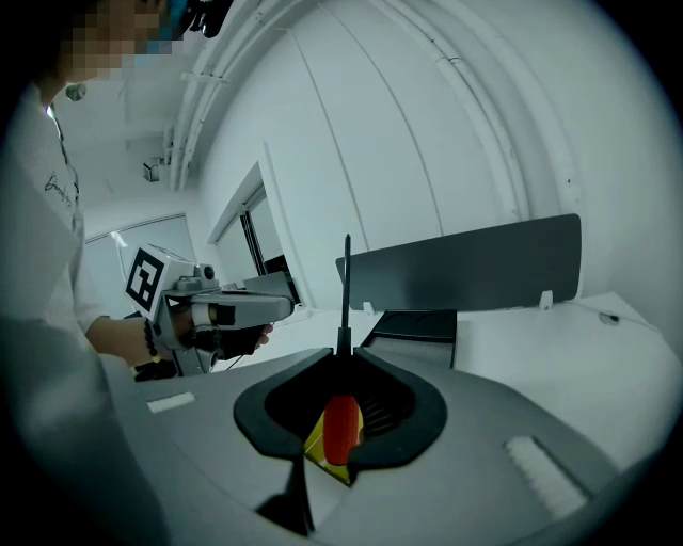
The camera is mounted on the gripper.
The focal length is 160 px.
Looking at this photo, would you say the point at 424,262 is nearer to the camera than the point at 285,290? Yes
The point at 231,300 and the point at 391,217: distance? 0.590m
Checking: how far is the point at 285,290 from the point at 315,243? 0.364m
From where the camera sits, does the point at 231,300 lie nearer than the point at 426,210? Yes
